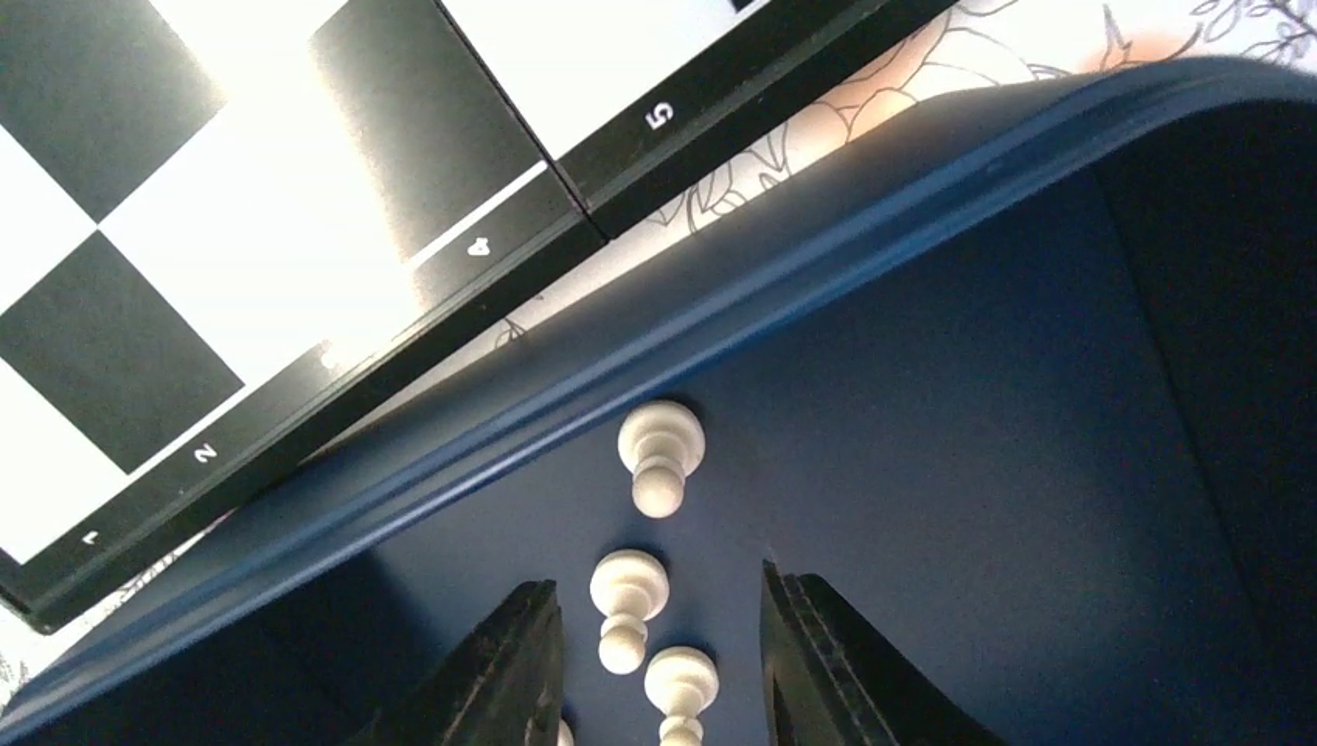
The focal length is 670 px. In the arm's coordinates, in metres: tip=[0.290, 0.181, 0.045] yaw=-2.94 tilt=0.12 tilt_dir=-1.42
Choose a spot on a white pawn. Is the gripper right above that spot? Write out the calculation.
White pawn: at (628, 582)
Where the gripper would land: (676, 491)
Offset right in the picture ~ -0.010 m
Offset up in the picture ~ -0.018 m
Picture right, in the arm's axes = (cos(yaw), sin(yaw)) = (cos(-2.94), sin(-2.94)) = (-0.980, -0.200)
Picture up, in the arm's axes = (-sin(yaw), cos(yaw)) = (0.200, -0.980)
Move = offset right * picture right + offset up * picture up = -0.010 * (-0.980, -0.200) + (-0.018) * (0.200, -0.980) = (0.006, 0.020) m
Target = tip + move = (0.290, 0.181) + (0.006, 0.020) = (0.296, 0.201) m
Length of the move = sqrt(0.006**2 + 0.020**2) = 0.021 m
Lined up (within 0.02 m)? 0.021 >= 0.02, so no
